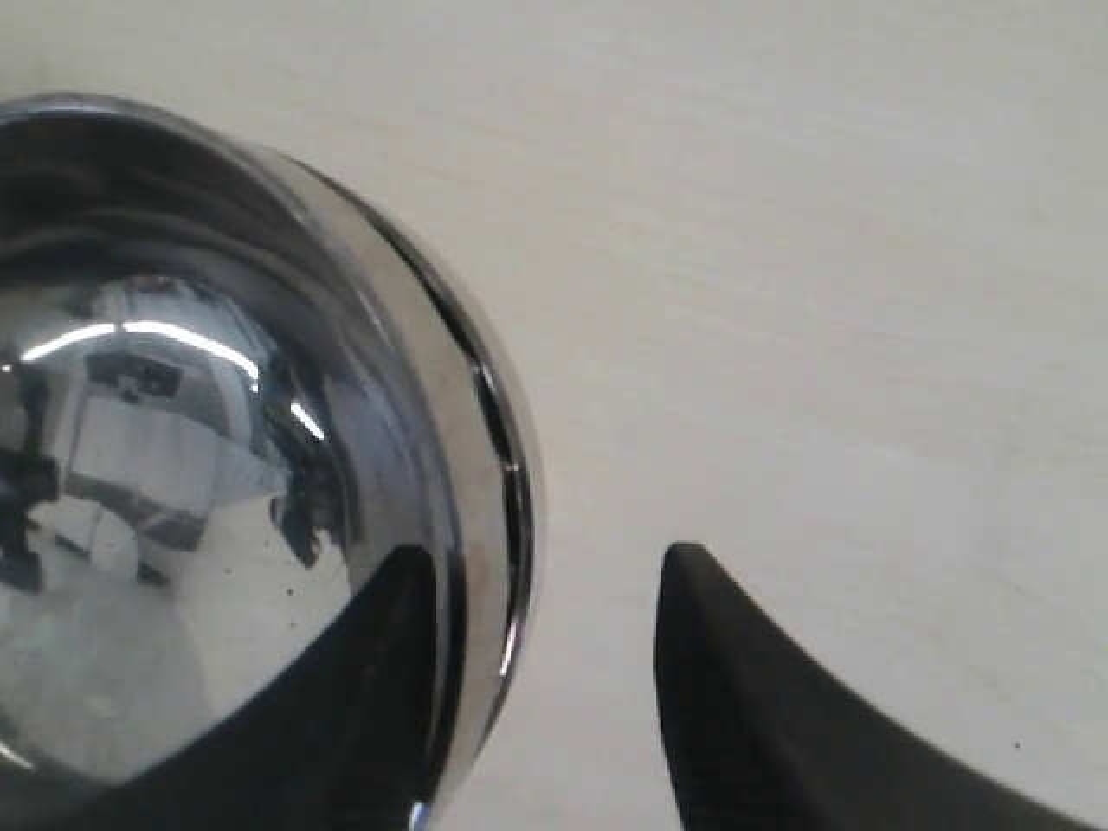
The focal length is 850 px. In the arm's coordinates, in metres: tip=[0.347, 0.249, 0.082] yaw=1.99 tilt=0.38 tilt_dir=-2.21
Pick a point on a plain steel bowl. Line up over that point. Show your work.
Plain steel bowl: at (167, 511)
Where the gripper would land: (605, 515)
Offset right in the image ≈ -0.076 m
Offset up in the image ≈ 0.006 m
Image right, in the arm's axes = (cos(yaw), sin(yaw)) = (cos(1.99), sin(1.99)) = (-0.407, 0.913)
Image up, in the arm's axes = (-sin(yaw), cos(yaw)) = (-0.913, -0.407)
Move = offset right * image right + offset up * image up = -0.076 * (-0.407, 0.913) + 0.006 * (-0.913, -0.407) = (0.025, -0.072) m
New position = tip + move = (0.347, 0.249) + (0.025, -0.072) = (0.372, 0.177) m
Length of the move = sqrt(0.025^2 + (-0.072)^2) = 0.076 m
Lined up to begin with (within 0.02 m)? 0.076 >= 0.02, so no
